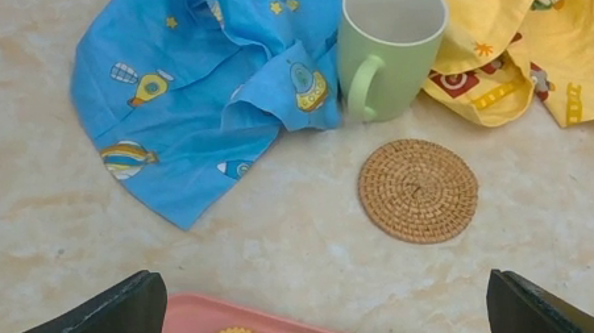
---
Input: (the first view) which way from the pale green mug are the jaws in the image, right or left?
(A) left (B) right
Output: (A)
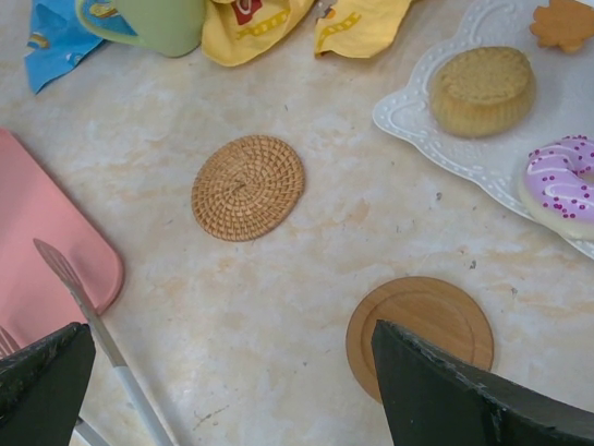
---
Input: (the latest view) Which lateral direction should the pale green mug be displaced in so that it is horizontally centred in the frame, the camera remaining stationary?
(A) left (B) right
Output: (B)
